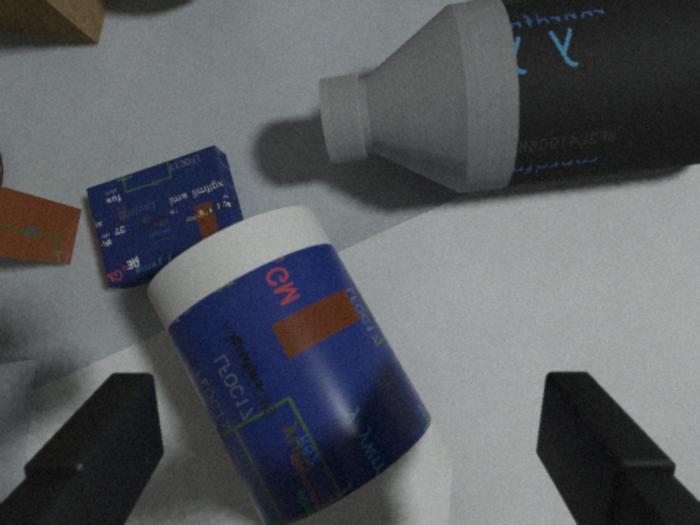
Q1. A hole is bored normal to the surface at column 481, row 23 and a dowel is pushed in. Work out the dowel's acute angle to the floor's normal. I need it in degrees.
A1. 20

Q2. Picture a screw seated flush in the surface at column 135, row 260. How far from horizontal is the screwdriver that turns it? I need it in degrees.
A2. 90

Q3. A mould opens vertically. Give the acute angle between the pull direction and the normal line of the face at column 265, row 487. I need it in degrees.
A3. 33

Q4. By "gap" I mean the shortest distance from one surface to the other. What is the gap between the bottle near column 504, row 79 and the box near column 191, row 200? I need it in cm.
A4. 4.7

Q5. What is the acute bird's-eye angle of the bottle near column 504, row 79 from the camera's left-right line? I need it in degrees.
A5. 6

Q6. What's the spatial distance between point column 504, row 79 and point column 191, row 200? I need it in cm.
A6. 12.7

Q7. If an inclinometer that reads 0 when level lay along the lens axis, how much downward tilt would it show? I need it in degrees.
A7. 82

